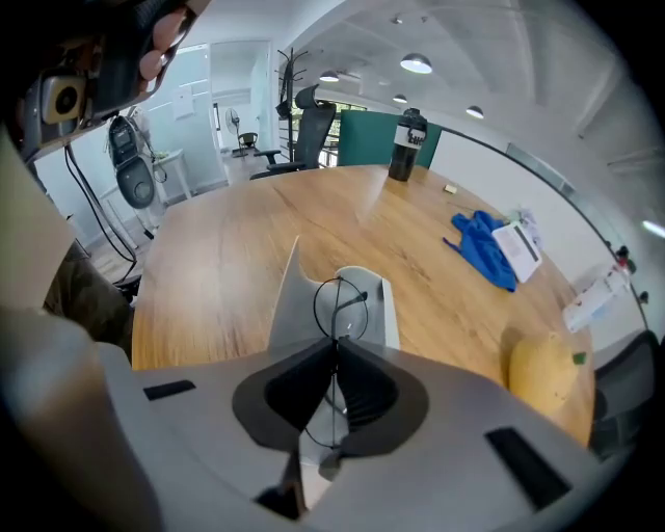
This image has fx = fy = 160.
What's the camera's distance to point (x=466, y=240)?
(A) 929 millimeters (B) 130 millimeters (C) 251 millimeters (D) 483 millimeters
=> C
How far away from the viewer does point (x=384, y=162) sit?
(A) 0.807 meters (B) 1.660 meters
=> A
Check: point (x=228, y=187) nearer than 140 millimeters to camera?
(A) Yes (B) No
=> B
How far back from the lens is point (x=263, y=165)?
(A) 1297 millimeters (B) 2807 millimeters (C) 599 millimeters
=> B
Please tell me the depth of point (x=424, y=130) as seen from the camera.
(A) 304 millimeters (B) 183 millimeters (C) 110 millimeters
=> A
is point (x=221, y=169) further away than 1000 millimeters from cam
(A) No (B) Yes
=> B
